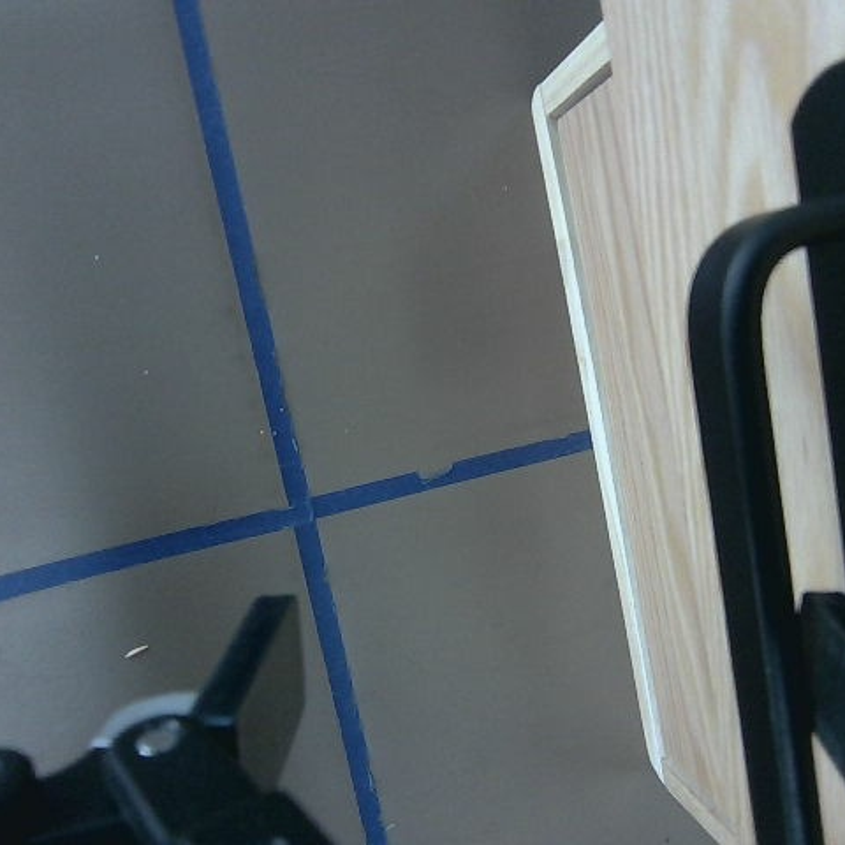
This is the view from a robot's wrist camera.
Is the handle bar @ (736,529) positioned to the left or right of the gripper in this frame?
right
